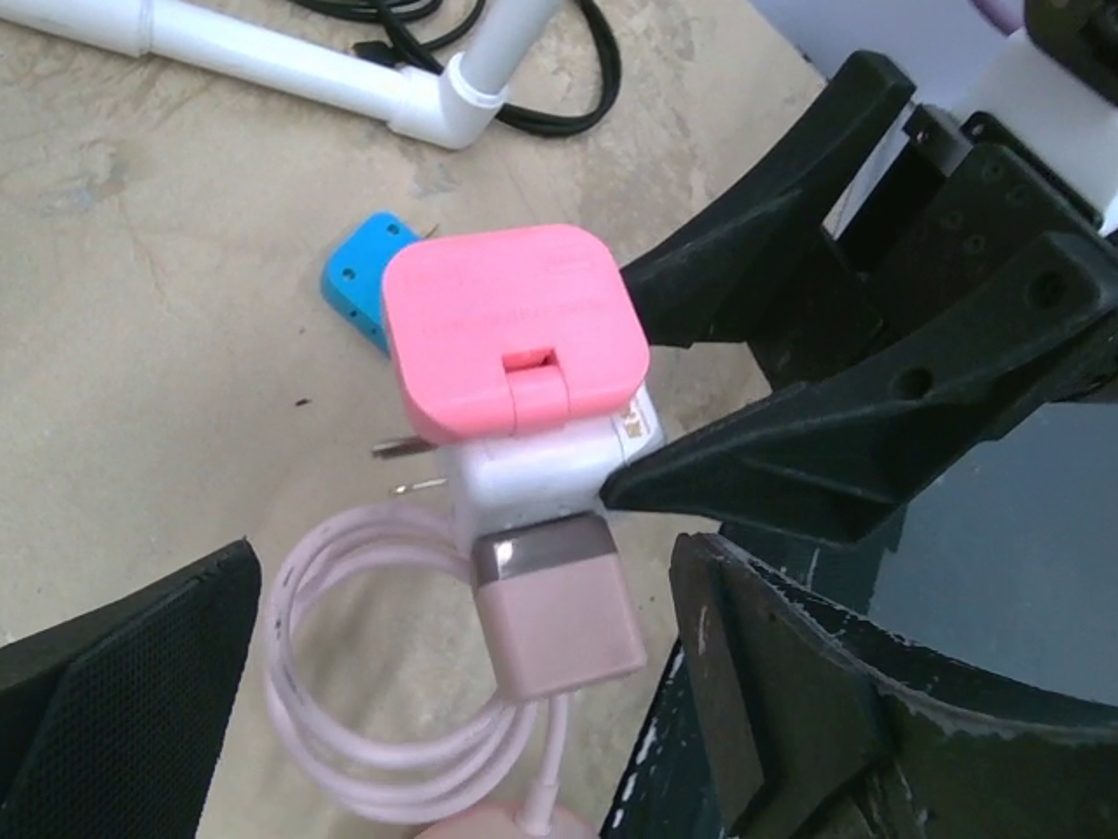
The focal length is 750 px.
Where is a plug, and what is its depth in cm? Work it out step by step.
Position in the image: (563, 638)
Opposite edges: (532, 525), (577, 688)
Size in pixels = √((577 - 532)² + (688 - 525)²) = 169 px
Real size ≈ 4.5 cm
Depth = focal length · real size / size in pixels = 750 · 4.5 / 169 = 20.0 cm
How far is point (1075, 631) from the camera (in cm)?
55.2
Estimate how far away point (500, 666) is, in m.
0.20
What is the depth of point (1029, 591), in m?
0.54
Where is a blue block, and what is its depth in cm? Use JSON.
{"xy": [364, 254], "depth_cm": 35.6}
